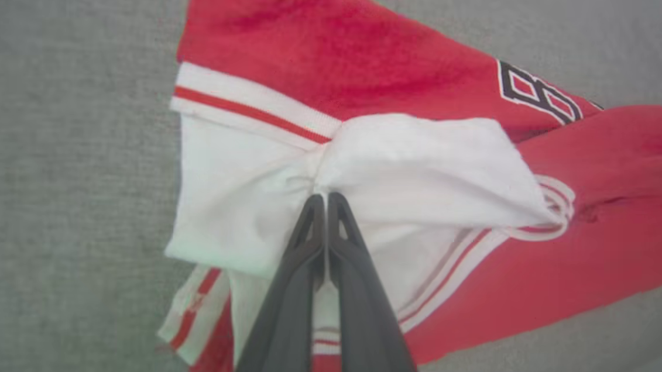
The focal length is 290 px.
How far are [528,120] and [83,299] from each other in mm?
223

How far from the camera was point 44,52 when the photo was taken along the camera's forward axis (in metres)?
0.109

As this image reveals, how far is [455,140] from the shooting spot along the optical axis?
13.7cm

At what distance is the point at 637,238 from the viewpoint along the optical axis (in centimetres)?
18.2

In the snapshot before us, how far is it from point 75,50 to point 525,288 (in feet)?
0.794

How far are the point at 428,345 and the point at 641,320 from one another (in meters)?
0.206

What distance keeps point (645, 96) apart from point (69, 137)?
0.398 meters

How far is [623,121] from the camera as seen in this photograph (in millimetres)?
177

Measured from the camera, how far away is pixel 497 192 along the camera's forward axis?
13.5 centimetres

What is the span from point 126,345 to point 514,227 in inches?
7.15

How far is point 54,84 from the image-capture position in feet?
0.354

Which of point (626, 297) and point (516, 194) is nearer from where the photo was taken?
point (516, 194)

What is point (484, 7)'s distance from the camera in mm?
188

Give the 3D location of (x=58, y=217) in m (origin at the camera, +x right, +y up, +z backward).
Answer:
(-0.097, -0.011, -0.101)

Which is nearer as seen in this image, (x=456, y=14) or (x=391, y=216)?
(x=391, y=216)

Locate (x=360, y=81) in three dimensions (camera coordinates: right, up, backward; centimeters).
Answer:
(1.4, 5.1, -13.9)

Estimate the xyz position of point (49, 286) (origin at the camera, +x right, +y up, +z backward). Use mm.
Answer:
(-97, -35, -97)

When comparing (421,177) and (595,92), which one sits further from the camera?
(595,92)

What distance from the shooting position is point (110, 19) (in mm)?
119

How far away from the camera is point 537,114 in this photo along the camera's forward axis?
160 millimetres

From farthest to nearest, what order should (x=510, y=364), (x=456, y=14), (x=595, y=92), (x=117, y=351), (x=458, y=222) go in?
(x=595, y=92)
(x=456, y=14)
(x=510, y=364)
(x=458, y=222)
(x=117, y=351)

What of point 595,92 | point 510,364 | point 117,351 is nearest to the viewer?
point 117,351

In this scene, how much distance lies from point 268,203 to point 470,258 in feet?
0.339
